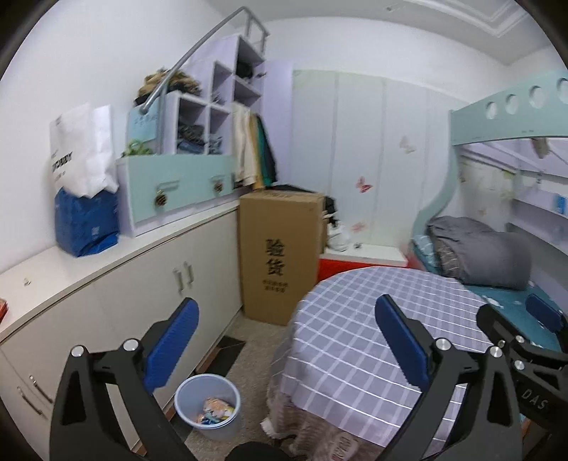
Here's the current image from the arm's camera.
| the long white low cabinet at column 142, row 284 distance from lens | 0.60m |
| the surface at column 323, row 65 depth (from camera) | 1.41m |
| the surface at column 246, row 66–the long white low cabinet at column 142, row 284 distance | 1.68m |
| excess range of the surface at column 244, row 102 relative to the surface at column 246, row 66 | 0.25m |
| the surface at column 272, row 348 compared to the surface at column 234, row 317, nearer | The surface at column 272, row 348 |
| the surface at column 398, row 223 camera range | 1.69m |
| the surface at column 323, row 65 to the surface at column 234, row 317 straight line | 2.10m |
